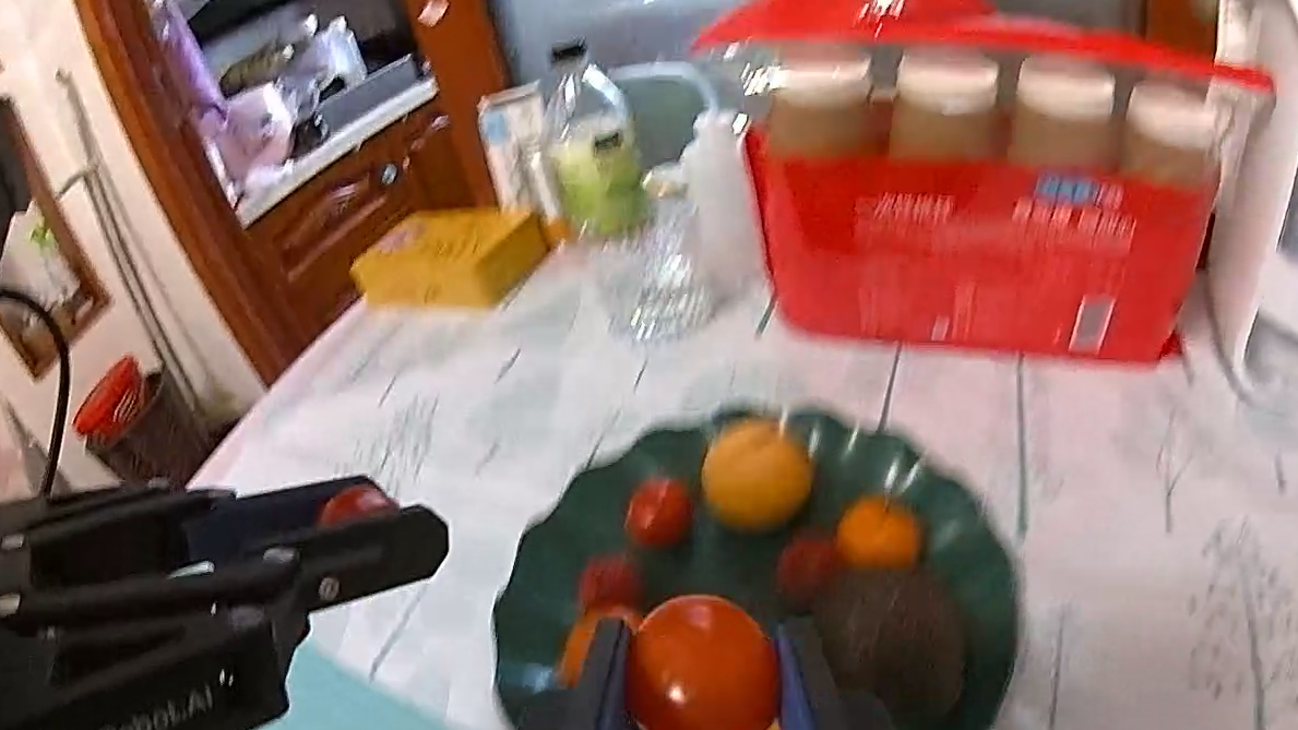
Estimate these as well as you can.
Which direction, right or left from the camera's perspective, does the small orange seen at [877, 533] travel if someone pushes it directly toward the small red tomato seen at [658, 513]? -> left
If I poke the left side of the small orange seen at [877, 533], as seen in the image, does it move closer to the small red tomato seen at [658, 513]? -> no
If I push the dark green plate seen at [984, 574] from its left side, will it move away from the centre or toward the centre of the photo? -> away from the centre
